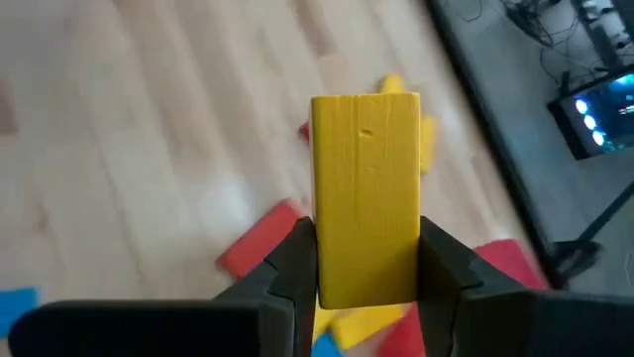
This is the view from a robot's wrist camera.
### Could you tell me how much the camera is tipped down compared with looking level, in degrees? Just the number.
59

